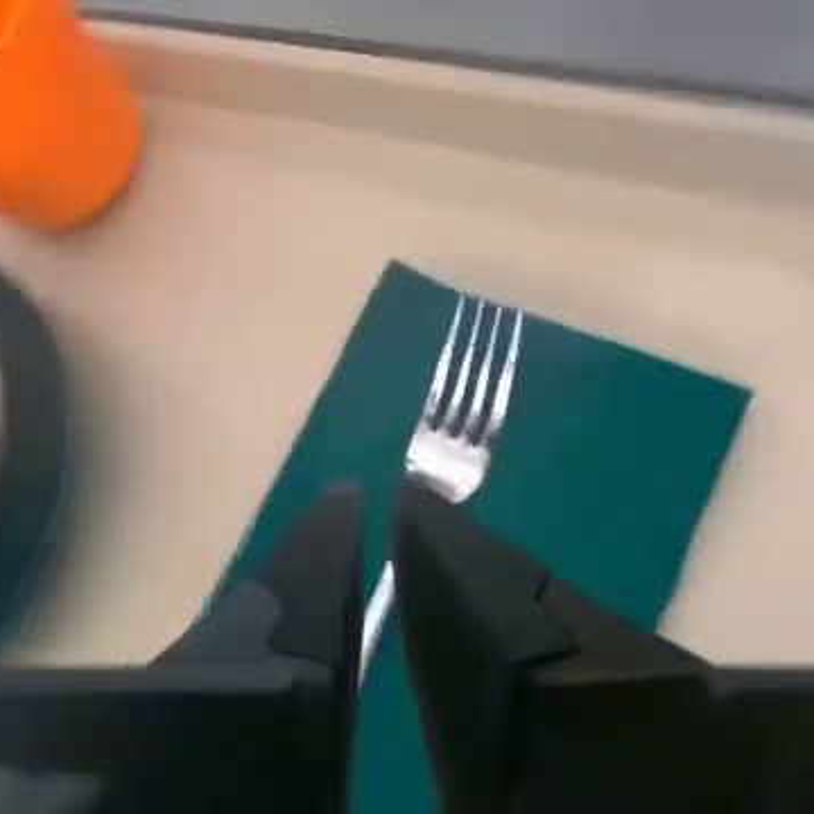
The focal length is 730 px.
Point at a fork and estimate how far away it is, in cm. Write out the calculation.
Location: (457, 428)
Opposite edges: (430, 388), (505, 413)
Apparent span = sqrt((505 - 430)**2 + (413 - 388)**2) = 79 px
True span ~ 2.5 cm
Depth = focal length * true span / apparent span = 730 * 2.5 / 79 = 23.1 cm
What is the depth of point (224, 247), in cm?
29.6
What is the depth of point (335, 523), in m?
0.090
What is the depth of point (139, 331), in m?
0.294
